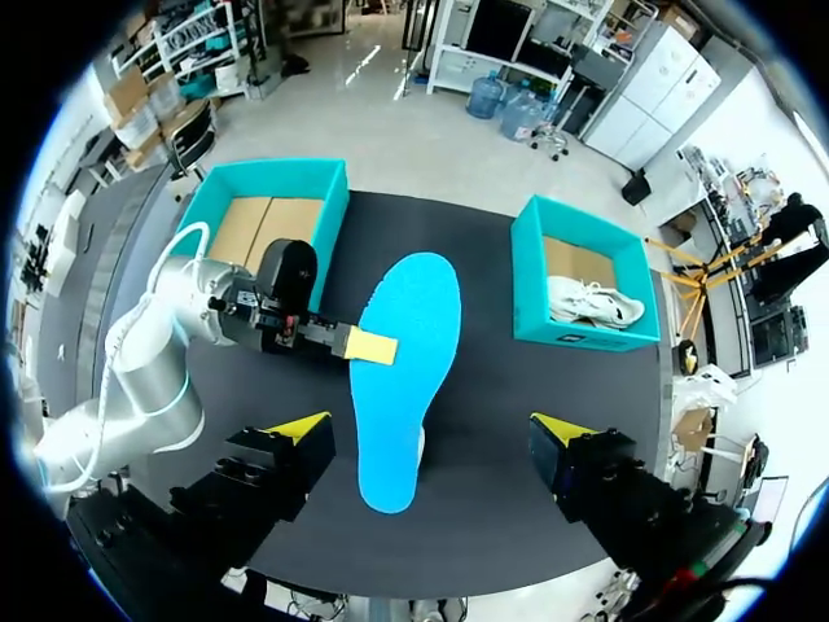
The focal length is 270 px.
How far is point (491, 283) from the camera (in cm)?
60.5
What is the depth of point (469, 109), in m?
1.90
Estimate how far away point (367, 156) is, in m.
1.62
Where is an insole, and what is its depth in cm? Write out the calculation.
Position in the image: (404, 376)
Edge pixels: (350, 366), (437, 391)
Apparent size = √((437 − 350)² + (391 − 366)²) = 91 px
True size ≈ 7.8 cm
Depth = focal length × true size ÷ apparent size = 270 × 7.8 ÷ 91 = 23.1 cm
